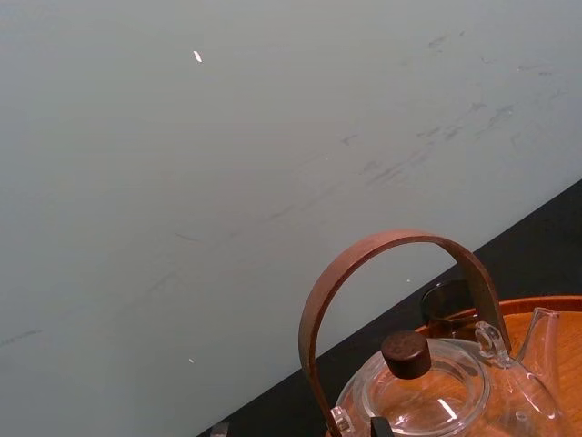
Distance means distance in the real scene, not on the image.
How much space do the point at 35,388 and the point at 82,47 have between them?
0.33 metres

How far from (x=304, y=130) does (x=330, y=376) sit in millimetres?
266

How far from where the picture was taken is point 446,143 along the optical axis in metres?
0.46

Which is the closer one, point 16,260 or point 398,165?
point 16,260

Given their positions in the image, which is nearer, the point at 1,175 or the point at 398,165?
the point at 1,175

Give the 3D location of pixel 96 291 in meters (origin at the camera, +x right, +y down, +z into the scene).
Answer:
(-0.196, 0.073, 0.357)

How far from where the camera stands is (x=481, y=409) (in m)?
0.17

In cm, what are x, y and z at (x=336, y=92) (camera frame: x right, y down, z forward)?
(4.6, -13.9, 39.7)

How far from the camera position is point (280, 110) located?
15.05 inches

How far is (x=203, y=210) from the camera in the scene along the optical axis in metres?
0.38

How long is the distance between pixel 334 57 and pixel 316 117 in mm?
67

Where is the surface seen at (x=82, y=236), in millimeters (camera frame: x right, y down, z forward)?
(-204, 17, 345)

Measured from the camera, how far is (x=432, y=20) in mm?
418

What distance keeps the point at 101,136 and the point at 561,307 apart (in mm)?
426

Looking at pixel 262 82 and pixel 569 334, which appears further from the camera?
pixel 262 82

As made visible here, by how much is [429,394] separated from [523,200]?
0.43 m

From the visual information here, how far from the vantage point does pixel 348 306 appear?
43.3 cm

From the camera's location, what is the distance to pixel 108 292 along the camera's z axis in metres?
0.36

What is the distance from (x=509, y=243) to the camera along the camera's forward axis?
468mm

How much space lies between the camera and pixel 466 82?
1.474 feet

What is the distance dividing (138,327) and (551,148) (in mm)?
590
